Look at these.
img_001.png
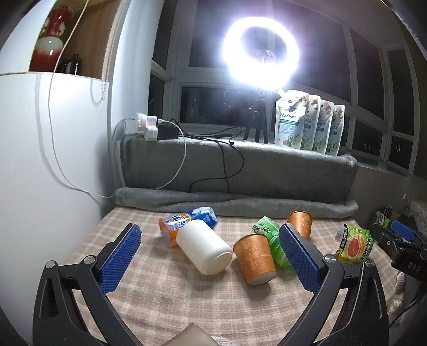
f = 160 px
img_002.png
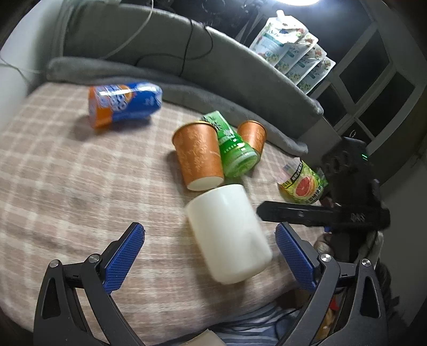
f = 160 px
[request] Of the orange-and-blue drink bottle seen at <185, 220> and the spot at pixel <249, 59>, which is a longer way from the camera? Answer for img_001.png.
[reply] spot at pixel <249, 59>
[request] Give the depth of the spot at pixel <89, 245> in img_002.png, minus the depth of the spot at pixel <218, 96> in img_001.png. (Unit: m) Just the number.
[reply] -0.99
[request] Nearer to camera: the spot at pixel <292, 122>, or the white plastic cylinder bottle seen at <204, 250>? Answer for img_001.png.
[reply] white plastic cylinder bottle seen at <204, 250>
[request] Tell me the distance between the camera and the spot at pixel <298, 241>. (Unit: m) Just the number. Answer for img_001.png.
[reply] 0.08
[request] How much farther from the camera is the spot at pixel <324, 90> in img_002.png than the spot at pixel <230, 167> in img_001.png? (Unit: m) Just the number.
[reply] 0.65
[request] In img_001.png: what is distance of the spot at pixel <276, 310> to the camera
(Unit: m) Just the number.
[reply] 0.19
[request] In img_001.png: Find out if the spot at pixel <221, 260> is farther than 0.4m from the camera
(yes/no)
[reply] no
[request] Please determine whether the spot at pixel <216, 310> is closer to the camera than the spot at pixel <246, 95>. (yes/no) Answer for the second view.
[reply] yes
